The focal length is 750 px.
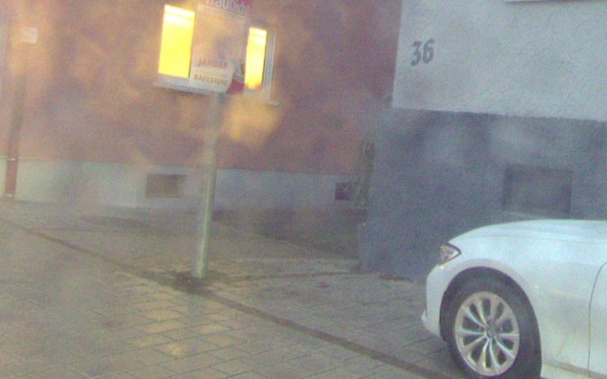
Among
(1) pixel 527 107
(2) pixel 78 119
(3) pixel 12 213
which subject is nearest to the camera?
(1) pixel 527 107

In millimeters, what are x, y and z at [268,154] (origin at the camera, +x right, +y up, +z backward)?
(-578, 612, -13755)

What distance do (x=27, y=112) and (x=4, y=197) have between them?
1108 mm

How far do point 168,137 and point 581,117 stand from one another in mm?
7497

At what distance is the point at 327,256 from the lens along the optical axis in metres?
9.59

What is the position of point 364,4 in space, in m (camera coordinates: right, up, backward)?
(1.27, 3.61, -15.14)

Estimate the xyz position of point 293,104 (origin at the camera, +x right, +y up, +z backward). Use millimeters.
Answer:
(-133, 1517, -14050)

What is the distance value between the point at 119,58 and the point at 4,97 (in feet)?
5.64

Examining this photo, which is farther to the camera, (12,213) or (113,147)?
(113,147)

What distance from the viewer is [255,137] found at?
13.5 m

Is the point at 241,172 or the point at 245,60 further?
the point at 241,172

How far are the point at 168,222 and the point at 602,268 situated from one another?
914cm

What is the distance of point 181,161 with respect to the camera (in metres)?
12.4

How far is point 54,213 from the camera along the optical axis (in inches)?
427

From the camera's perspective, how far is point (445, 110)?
7351 mm

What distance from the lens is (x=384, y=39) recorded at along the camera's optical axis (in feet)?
51.4

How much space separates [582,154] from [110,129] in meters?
7.43

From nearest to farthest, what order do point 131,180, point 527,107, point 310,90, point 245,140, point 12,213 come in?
point 527,107 → point 12,213 → point 131,180 → point 245,140 → point 310,90

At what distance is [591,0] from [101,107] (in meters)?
7.41

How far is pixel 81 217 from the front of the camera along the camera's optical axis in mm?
10949

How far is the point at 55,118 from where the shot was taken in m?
10.9

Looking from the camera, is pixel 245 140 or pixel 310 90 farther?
pixel 310 90

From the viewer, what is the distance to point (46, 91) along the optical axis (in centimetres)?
1074
